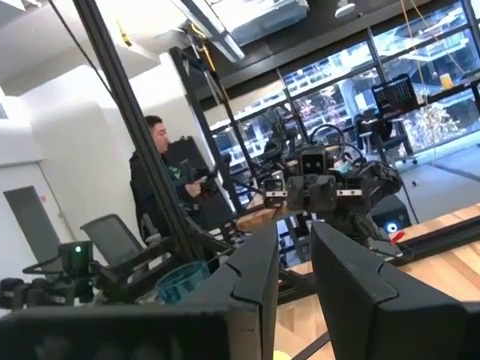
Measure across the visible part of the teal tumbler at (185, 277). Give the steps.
Real size ≈ 9.2 cm
Endpoints: (160, 296), (205, 264)
Size in the image = sqrt((205 - 160)^2 + (296 - 264)^2) = 55 px
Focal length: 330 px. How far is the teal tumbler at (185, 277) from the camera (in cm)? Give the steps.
Depth = focal length * real size / size in the image = 330 * 9.2 / 55 = 55.2 cm
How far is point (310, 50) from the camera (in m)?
4.330
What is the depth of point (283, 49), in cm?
436.6
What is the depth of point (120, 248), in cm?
265.3
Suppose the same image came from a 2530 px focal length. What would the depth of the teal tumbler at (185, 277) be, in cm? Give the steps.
Depth = focal length * real size / size in the image = 2530 * 9.2 / 55 = 423.2 cm
